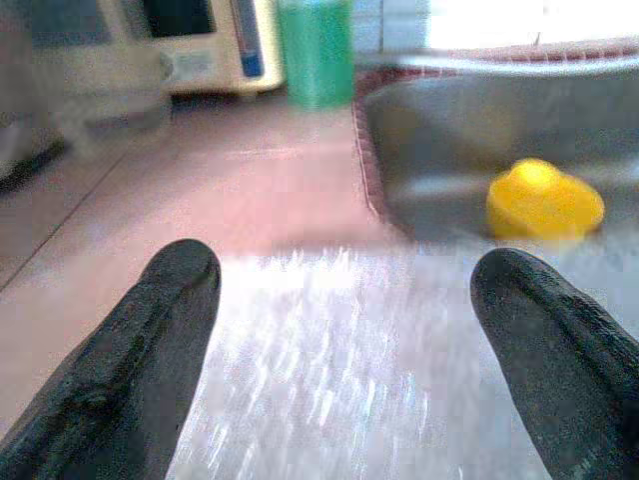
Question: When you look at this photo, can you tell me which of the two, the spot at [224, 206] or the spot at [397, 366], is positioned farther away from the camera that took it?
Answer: spot at [224, 206]

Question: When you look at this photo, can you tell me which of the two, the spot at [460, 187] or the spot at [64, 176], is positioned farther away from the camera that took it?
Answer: spot at [460, 187]

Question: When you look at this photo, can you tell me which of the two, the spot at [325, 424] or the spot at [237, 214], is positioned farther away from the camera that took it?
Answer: spot at [237, 214]

